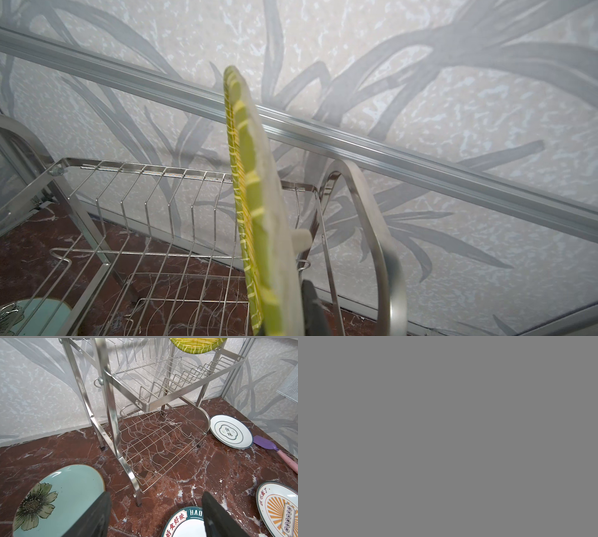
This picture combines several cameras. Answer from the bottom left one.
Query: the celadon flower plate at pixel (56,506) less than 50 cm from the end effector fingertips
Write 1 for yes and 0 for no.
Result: 1
